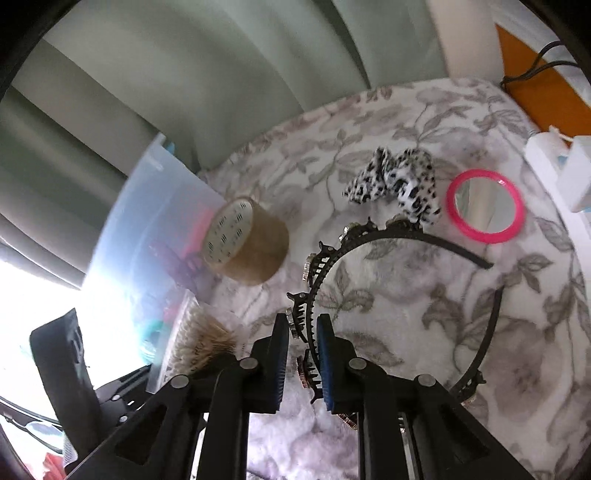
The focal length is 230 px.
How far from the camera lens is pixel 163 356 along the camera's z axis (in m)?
0.145

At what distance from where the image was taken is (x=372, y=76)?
0.761ft

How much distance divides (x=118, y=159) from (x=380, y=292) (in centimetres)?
52.7

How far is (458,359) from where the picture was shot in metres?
0.111

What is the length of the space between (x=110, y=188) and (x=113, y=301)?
32.2 centimetres

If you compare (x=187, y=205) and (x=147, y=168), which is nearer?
(x=147, y=168)

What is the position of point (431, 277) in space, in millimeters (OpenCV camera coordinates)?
(96, 13, 145)

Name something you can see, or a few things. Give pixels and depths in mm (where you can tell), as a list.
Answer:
- jewelled headband [394, 234]
- floral blanket [425, 295]: 143 mm

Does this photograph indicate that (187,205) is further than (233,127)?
No

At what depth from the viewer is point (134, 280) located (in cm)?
19.4

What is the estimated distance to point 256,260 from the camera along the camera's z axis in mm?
215

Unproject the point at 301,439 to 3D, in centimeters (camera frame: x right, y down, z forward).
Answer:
(0.1, 15.0, 14.5)

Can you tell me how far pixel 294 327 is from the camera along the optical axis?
4.86 inches

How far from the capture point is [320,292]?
195mm

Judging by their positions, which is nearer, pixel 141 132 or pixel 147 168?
pixel 147 168

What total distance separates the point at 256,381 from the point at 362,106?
347mm

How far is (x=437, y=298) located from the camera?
0.137 meters

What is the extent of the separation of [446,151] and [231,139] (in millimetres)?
370
